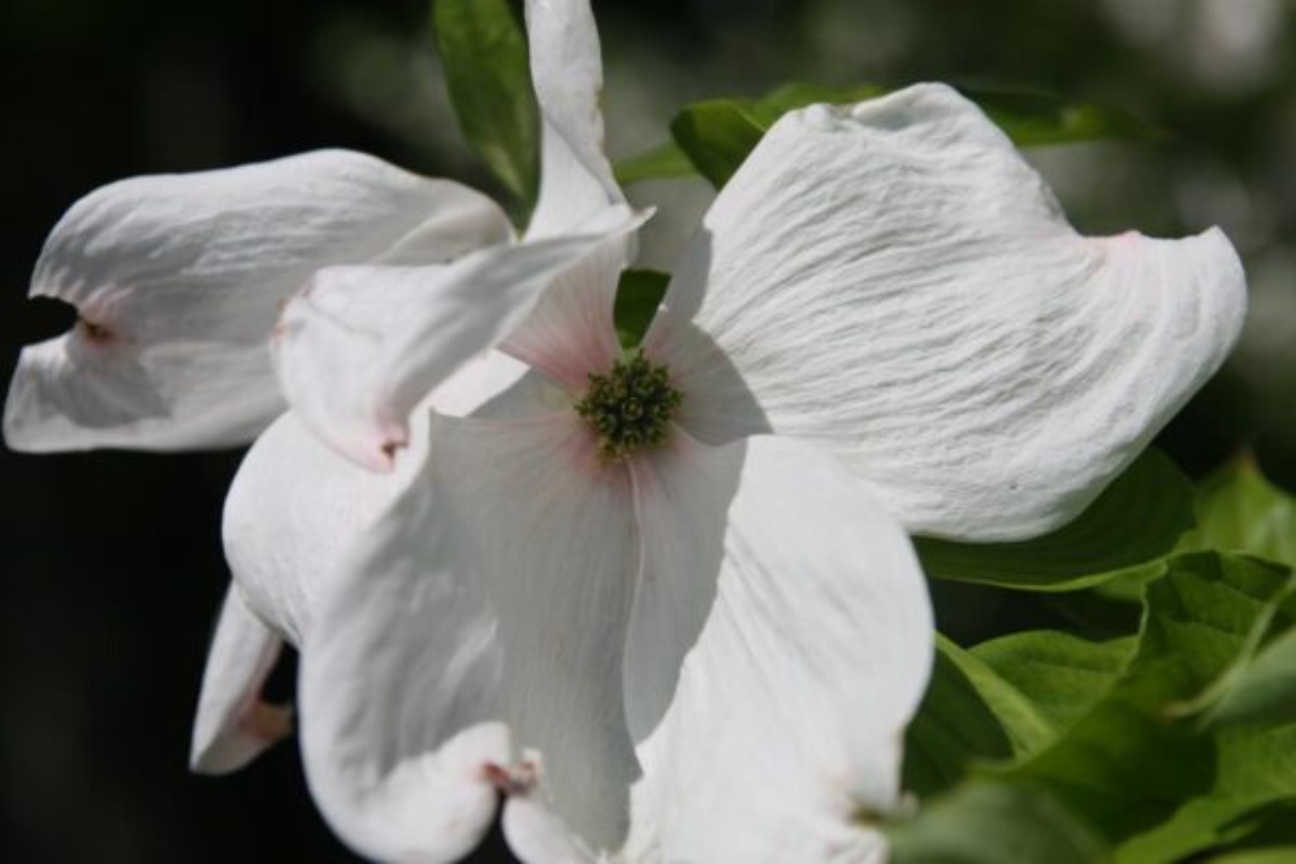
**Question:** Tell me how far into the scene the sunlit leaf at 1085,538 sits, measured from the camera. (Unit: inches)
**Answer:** 9.2

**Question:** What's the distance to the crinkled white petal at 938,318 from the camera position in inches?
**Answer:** 8.7

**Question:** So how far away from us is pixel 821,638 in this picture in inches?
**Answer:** 8.4

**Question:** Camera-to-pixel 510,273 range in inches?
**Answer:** 8.1

